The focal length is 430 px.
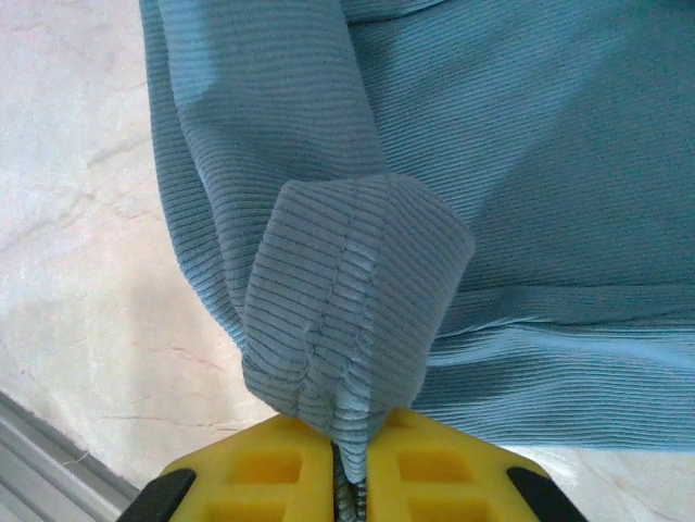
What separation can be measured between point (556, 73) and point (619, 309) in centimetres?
7.7

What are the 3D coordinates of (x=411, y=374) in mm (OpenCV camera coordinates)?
(12, 20, 77)

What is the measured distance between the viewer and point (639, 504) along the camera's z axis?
0.140 metres

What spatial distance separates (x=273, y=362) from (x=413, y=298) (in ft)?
0.089

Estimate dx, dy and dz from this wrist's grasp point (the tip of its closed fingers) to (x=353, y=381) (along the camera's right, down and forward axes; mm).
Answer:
(0, -16, -23)

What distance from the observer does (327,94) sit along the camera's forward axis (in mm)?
119

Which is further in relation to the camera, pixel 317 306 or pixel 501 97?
pixel 501 97

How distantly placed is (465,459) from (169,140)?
0.377ft

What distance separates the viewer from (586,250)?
136mm

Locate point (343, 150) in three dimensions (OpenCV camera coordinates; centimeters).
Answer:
(0.0, -3.1, 11.9)

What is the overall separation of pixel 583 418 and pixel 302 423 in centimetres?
10.1

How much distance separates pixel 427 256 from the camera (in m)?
0.080

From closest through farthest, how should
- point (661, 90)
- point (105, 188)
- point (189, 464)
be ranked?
point (189, 464) → point (661, 90) → point (105, 188)

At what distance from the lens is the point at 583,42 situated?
13.2cm

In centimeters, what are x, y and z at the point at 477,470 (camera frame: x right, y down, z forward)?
(2.0, 3.1, 6.3)

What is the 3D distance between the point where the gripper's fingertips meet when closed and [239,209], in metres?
0.052

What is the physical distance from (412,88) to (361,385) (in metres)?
0.119

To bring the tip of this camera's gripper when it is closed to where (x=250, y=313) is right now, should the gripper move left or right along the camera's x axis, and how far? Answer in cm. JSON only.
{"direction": "left", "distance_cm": 1.8}

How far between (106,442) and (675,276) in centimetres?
28.4

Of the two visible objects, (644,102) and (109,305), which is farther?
(109,305)

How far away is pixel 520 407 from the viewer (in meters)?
0.139

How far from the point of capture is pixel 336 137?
0.119 metres

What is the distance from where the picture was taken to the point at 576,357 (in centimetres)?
13.3

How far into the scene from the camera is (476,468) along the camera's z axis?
64 millimetres

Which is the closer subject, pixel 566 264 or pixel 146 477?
pixel 566 264

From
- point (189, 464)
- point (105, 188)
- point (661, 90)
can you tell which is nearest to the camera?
point (189, 464)

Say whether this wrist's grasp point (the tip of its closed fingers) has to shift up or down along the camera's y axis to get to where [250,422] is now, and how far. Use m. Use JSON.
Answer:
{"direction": "down", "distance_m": 0.041}
